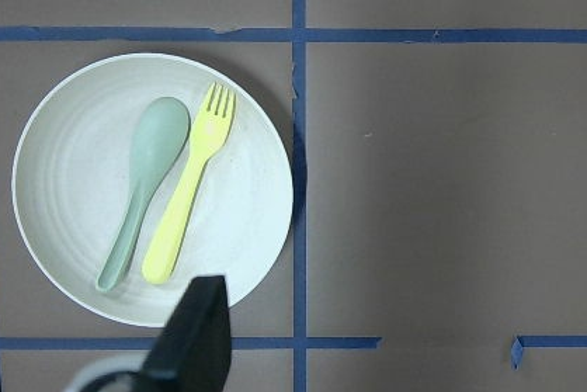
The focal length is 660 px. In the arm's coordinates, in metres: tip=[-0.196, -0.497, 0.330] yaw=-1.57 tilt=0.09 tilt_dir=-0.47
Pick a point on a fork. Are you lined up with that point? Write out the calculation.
Fork: at (188, 207)
Spot straight below the gripper: (384, 130)
Error right in the picture ≈ -0.145 m
Error up in the picture ≈ -0.053 m
Picture right, in the arm's axes = (cos(yaw), sin(yaw)) = (cos(-1.57), sin(-1.57)) = (0.001, -1.000)
Picture up, in the arm's axes = (-sin(yaw), cos(yaw)) = (1.000, 0.001)
Move = error right × picture right + error up × picture up = -0.145 × (0.001, -1.000) + (-0.053) × (1.000, 0.001) = (-0.053, 0.145) m
New position = tip + move = (-0.196, -0.497) + (-0.053, 0.145) = (-0.249, -0.352) m
Length of the move = √((-0.053)² + 0.145²) = 0.154 m
Lined up (within 0.02 m)? 0.154 ≥ 0.02, so no
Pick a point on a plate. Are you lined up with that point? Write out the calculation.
Plate: at (63, 218)
Spot straight below the gripper: (384, 130)
Error right in the picture ≈ -0.241 m
Error up in the picture ≈ -0.062 m
Picture right, in the arm's axes = (cos(yaw), sin(yaw)) = (cos(-1.57), sin(-1.57)) = (0.001, -1.000)
Picture up, in the arm's axes = (-sin(yaw), cos(yaw)) = (1.000, 0.001)
Move = error right × picture right + error up × picture up = -0.241 × (0.001, -1.000) + (-0.062) × (1.000, 0.001) = (-0.062, 0.241) m
New position = tip + move = (-0.196, -0.497) + (-0.062, 0.241) = (-0.258, -0.256) m
Length of the move = √((-0.062)² + 0.241²) = 0.249 m
Lined up (within 0.02 m)? 0.249 ≥ 0.02, so no
